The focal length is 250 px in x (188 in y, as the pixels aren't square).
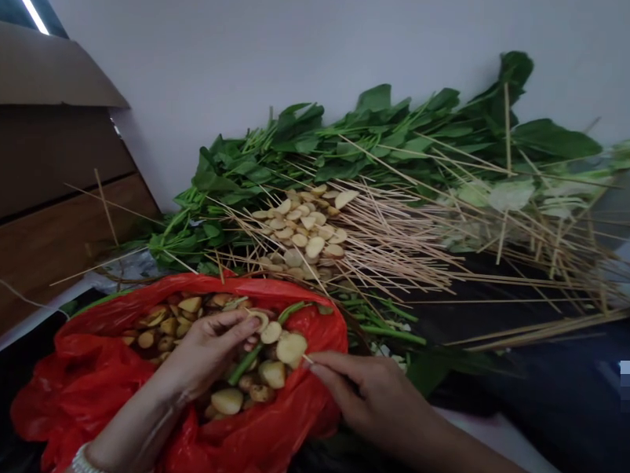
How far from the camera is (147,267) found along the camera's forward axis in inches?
17.52

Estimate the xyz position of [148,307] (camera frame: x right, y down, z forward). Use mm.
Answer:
(-247, 141, 329)

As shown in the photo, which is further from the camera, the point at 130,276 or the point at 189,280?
the point at 130,276

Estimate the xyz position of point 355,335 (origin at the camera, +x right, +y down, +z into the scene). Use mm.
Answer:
(50, 172, 335)

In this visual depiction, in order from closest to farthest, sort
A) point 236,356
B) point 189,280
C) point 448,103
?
point 236,356 < point 189,280 < point 448,103

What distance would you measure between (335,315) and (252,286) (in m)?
0.120

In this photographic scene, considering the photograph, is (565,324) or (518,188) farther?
(518,188)

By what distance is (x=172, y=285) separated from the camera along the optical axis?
0.334m

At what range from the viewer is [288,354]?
0.243m

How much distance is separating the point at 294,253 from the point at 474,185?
33.8cm

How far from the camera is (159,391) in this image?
19.6 centimetres

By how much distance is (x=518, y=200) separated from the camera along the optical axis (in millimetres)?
449

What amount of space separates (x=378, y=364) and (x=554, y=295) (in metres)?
0.390

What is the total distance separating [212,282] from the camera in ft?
1.128

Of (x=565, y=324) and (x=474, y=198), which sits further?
(x=474, y=198)

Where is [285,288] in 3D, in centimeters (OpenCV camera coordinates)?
(-4.3, 9.4, 33.4)

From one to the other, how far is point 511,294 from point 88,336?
0.609 m

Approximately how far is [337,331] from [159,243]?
0.368m

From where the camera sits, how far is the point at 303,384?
0.796ft

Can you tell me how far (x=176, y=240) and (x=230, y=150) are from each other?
25.4cm

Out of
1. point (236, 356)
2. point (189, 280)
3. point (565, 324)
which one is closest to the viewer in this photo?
point (236, 356)

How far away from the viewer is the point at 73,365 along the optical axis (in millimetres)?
253

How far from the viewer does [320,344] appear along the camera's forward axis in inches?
11.42
